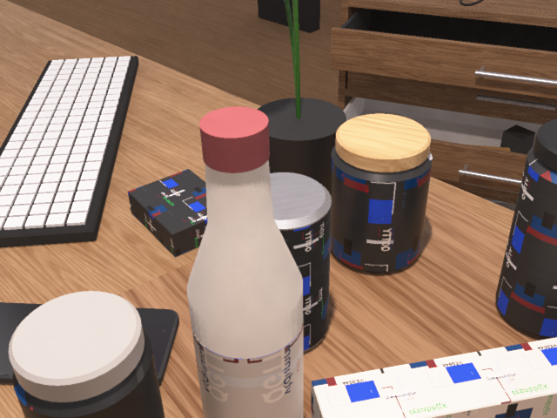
Measured in 3D, the distance from the surface at x=256, y=407 to the bottle at x=244, y=279 is 0.083 m.
In the comparison between the keyboard at x=63, y=151 and the jar at x=379, y=192, the closer to the camera is the jar.
Between the bottle at x=244, y=279 and the box at x=173, y=210, the one lying at greater depth is the box.
As the crow flies, the box at x=173, y=210 to the keyboard at x=63, y=151 is 0.191 m.
